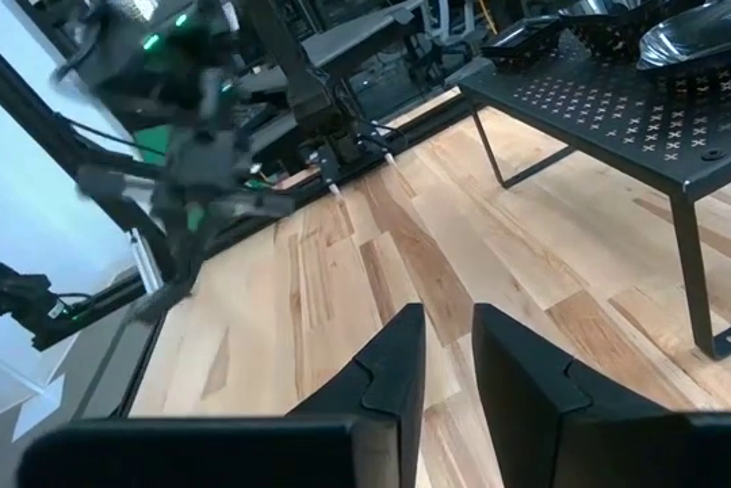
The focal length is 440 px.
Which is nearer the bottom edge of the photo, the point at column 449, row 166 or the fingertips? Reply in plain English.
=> The fingertips are closer to the bottom edge than the point at column 449, row 166.
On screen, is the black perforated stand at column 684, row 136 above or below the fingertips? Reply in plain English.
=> The black perforated stand at column 684, row 136 appears above the fingertips in the picture.
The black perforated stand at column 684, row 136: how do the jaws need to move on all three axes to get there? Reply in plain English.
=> The end effector reaches the black perforated stand at column 684, row 136 with its fingertips after moving 13 centimeters right, 3 centimeters up and 14 centimeters forward.
